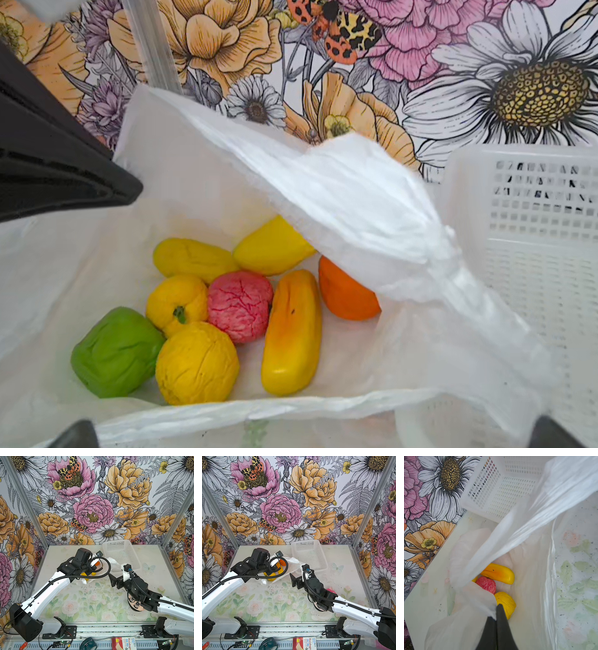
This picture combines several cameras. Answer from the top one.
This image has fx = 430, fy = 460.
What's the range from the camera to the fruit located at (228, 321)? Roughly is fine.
0.41 metres
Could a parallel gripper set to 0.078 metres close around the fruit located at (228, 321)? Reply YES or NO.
YES
